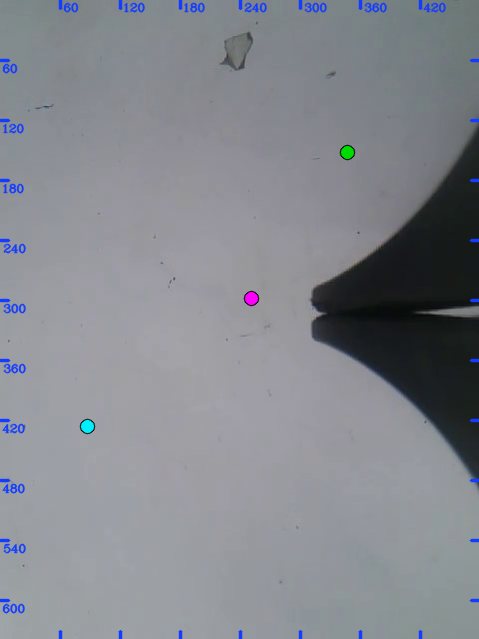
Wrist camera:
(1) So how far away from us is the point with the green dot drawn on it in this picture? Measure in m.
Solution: 0.231 m
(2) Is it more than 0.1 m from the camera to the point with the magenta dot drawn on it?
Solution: yes
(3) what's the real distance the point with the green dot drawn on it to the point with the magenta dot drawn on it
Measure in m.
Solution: 0.084 m
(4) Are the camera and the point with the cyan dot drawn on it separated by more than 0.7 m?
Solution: no
